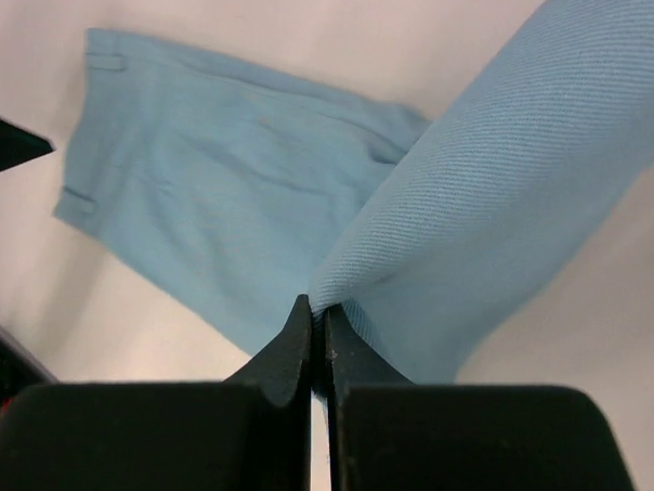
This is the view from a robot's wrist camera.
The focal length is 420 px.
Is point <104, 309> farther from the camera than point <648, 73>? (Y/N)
Y

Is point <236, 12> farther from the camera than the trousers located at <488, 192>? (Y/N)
Y

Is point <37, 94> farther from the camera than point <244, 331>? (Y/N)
Y

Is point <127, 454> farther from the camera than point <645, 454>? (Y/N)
N

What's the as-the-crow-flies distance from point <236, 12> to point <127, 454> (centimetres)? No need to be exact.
approx. 46 cm

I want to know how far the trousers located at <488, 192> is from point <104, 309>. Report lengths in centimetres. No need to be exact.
approx. 45 cm

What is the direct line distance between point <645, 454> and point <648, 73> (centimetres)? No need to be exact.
approx. 34 cm

